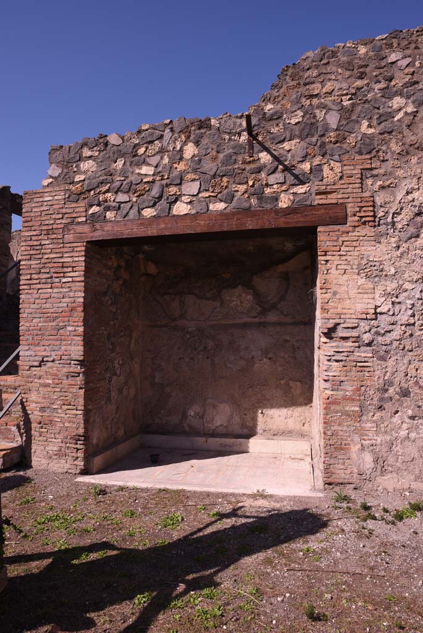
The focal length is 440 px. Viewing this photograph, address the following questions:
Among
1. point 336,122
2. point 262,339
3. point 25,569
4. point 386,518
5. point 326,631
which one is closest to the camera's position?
point 326,631

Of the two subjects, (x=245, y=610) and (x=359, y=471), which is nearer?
(x=245, y=610)

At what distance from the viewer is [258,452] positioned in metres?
6.87

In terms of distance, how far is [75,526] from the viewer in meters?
4.32

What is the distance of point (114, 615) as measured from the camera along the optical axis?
2938mm

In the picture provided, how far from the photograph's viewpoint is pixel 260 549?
3828 millimetres

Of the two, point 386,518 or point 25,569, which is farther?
point 386,518

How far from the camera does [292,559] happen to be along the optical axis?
3.64 m

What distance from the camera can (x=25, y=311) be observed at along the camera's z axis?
606 centimetres

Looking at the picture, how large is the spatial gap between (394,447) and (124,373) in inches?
158

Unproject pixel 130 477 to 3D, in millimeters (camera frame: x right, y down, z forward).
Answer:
(-1053, 2102, 5727)

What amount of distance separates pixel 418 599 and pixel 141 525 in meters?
2.51

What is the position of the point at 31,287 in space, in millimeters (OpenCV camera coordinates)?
(-2469, -404, 6031)

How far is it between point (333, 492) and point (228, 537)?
1.45 meters

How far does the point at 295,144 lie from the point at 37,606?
5.19 metres

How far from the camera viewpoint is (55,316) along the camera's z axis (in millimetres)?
5883

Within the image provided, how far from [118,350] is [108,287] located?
1008 mm

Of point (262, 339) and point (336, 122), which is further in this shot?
point (262, 339)

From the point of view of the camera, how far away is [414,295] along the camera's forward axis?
16.0 feet

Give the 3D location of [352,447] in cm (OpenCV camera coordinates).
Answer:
(157, 146, 488)

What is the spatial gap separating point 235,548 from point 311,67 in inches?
214

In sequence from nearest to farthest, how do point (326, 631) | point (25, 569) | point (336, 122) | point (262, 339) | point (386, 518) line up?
point (326, 631) < point (25, 569) < point (386, 518) < point (336, 122) < point (262, 339)

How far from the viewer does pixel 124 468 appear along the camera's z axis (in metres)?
6.12
